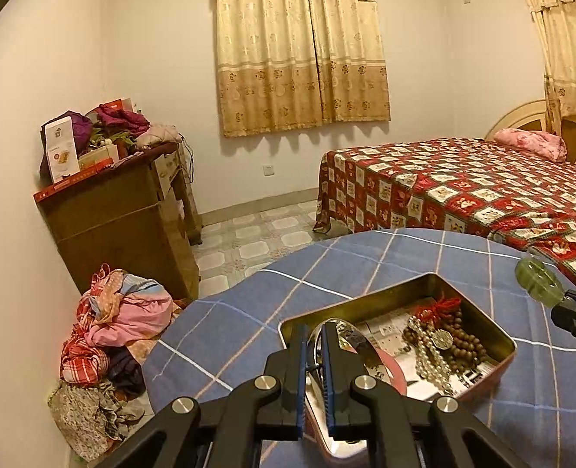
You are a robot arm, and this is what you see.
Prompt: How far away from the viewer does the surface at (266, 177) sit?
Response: 91.2 inches

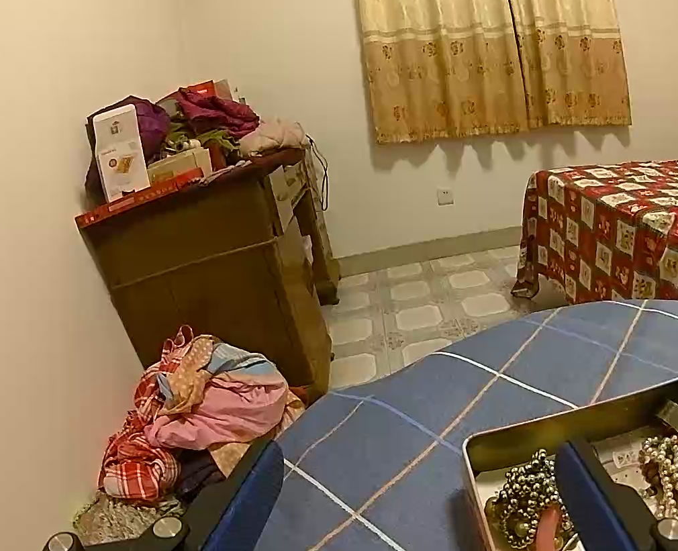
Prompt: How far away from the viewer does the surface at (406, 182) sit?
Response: 87.8 inches

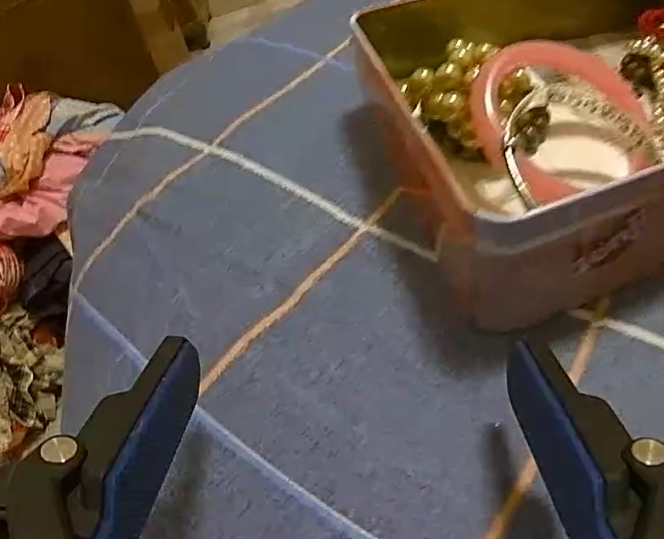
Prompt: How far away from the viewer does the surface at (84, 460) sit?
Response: 3.0 inches

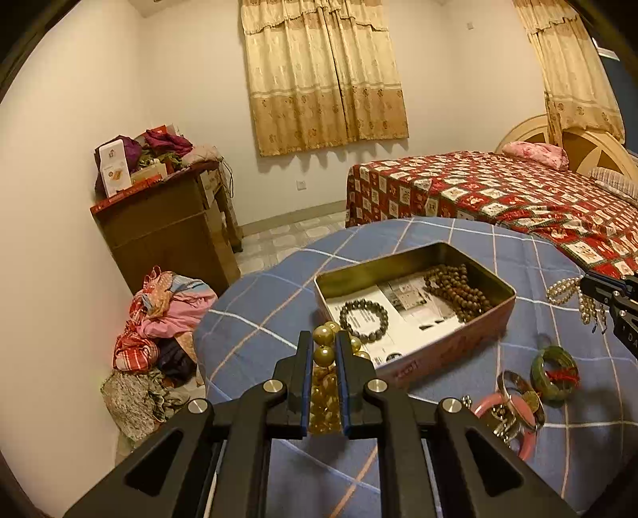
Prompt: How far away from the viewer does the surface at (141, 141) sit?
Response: 41.1 inches

